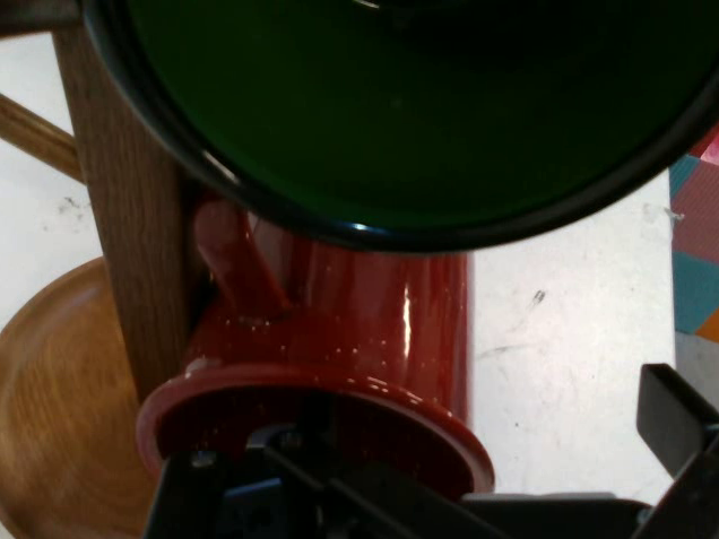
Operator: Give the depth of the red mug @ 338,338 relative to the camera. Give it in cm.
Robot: 16.9 cm.
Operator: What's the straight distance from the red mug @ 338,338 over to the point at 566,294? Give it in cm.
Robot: 21.5 cm.
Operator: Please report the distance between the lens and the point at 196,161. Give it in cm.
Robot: 10.2 cm.
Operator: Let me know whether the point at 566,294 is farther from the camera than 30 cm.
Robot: Yep.
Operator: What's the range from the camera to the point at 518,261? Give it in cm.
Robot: 36.2 cm.
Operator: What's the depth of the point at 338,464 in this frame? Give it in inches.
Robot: 4.8 in.
